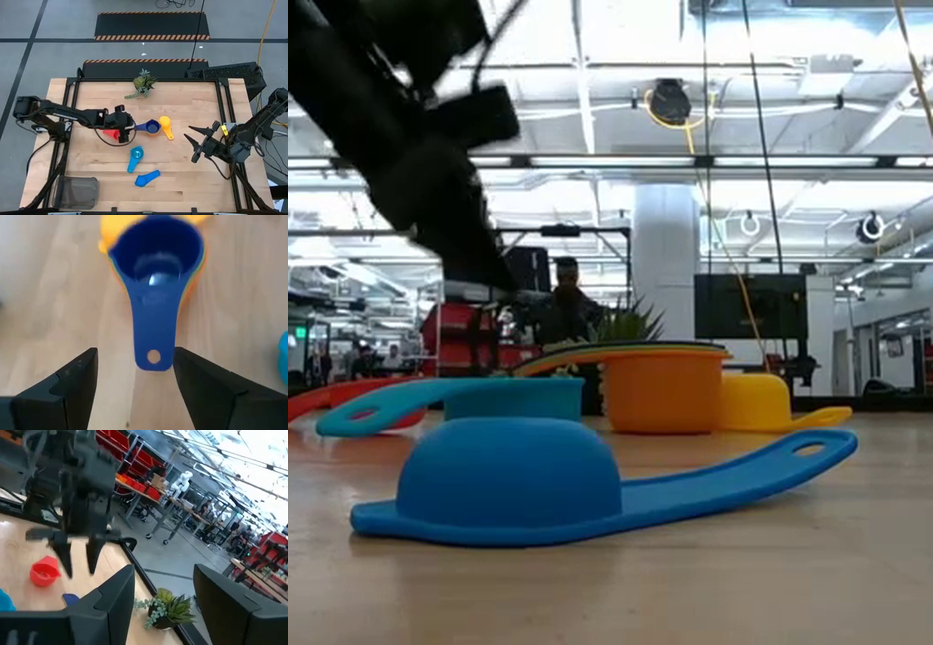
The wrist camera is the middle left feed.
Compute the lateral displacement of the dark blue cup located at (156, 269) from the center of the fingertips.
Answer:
Right by 2.9 cm
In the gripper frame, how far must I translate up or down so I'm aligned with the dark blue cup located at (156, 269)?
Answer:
Up by 4.1 cm
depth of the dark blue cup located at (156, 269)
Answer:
~20.5 cm
